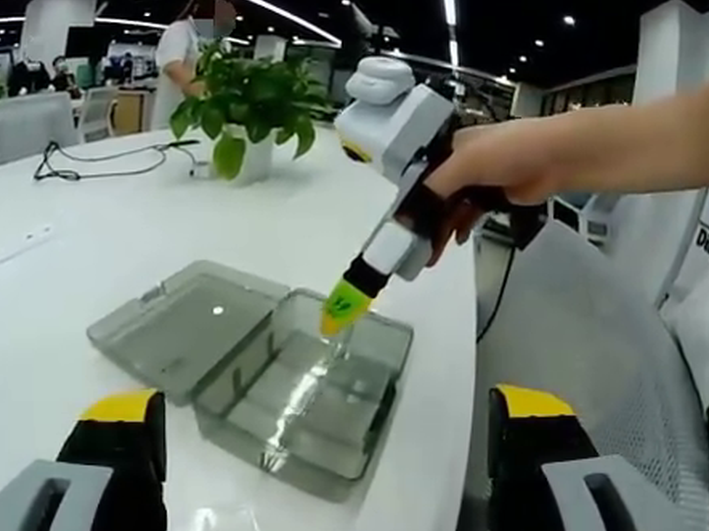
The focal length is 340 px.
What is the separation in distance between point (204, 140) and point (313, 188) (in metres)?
0.553

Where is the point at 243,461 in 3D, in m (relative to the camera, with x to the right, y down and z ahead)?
(-0.072, 0.134, 0.192)

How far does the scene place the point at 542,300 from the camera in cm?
33.7

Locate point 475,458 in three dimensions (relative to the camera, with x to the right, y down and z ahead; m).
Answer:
(0.107, 0.166, 0.244)

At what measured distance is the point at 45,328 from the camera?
0.713ft

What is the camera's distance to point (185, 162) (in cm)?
75.7

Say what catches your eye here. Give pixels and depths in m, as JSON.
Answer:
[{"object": "box", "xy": [223, 400], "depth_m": 0.220}]

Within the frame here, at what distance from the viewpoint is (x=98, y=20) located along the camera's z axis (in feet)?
9.858

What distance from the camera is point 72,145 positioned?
0.786 meters

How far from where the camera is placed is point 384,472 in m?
0.210

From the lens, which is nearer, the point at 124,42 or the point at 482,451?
the point at 482,451

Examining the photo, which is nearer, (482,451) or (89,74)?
(482,451)

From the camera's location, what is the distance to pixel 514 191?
8.22 inches

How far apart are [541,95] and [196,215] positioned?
20.703 ft

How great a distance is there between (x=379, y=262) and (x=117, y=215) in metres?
0.462

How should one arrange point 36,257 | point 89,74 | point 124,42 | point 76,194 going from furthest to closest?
point 124,42
point 89,74
point 76,194
point 36,257

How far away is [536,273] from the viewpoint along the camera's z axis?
374 millimetres

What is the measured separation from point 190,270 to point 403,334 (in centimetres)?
22.2
